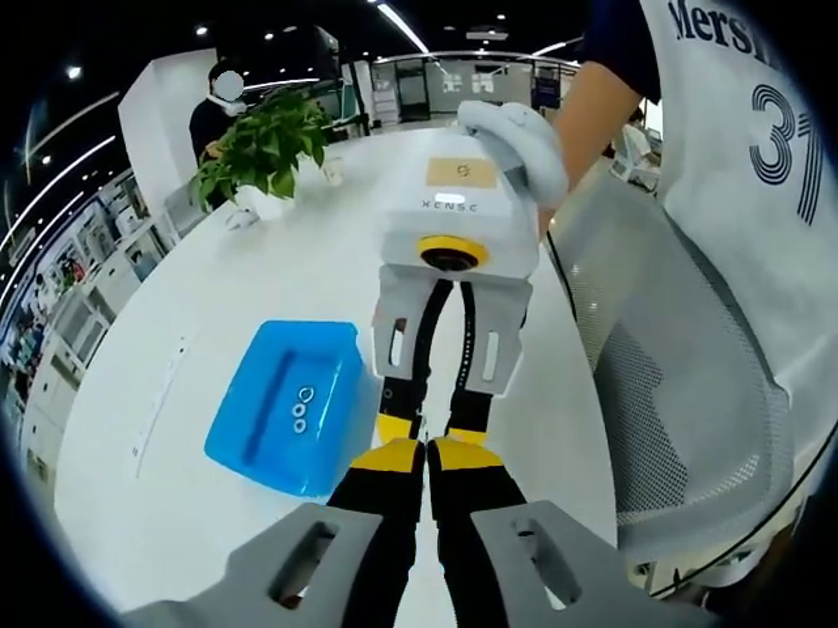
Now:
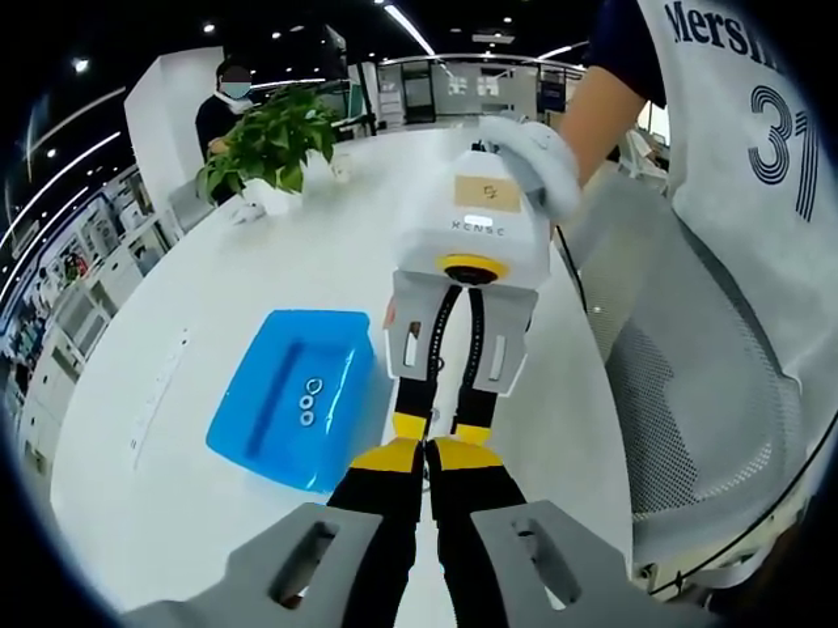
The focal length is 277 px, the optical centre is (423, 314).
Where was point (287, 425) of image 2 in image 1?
[281, 433]
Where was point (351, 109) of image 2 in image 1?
[344, 109]
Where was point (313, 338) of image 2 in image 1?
[305, 347]
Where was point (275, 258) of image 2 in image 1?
[268, 265]
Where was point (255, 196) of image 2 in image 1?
[248, 202]
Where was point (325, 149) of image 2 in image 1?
[316, 154]
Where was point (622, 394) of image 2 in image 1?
[610, 400]
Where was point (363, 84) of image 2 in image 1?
[355, 84]
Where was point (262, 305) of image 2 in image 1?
[256, 314]
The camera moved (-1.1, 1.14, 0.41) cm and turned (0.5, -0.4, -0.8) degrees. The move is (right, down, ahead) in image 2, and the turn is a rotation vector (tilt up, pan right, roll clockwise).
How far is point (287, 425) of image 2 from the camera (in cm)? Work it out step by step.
Same point in image 1: (281, 433)
Lens distortion: too large to triangulate
Depth by eye: about 22.9 cm
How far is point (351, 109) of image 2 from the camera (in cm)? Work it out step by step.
Same point in image 1: (344, 109)
Lens distortion: too large to triangulate
Depth by eye: about 134.3 cm
